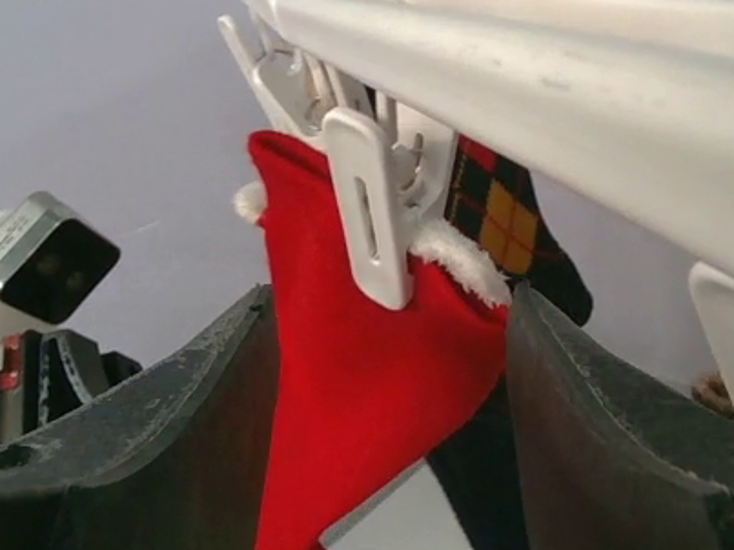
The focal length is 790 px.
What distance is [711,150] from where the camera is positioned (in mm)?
83

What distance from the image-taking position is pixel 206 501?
94 mm

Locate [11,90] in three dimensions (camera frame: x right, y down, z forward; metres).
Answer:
(-0.271, -0.142, 0.602)

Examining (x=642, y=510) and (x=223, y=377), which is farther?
(x=223, y=377)

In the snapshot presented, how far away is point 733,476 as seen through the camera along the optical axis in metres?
0.067

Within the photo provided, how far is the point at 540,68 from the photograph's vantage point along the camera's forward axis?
0.331ft

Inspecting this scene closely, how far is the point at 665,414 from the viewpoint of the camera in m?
0.088

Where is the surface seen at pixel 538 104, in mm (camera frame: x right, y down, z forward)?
(23, -23, 103)

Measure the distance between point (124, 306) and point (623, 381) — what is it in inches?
24.67

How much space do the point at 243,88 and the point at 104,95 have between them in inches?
4.74

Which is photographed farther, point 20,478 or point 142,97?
point 142,97

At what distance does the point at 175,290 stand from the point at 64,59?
0.697 ft

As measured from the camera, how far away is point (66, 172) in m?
0.634

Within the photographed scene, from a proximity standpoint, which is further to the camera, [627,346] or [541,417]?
[627,346]

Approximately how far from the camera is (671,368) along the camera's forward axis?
735 millimetres

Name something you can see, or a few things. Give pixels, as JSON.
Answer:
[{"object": "white hanger", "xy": [716, 50]}, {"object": "white clip", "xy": [370, 213]}, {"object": "argyle sock", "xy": [496, 210]}]

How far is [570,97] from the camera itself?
0.319 feet
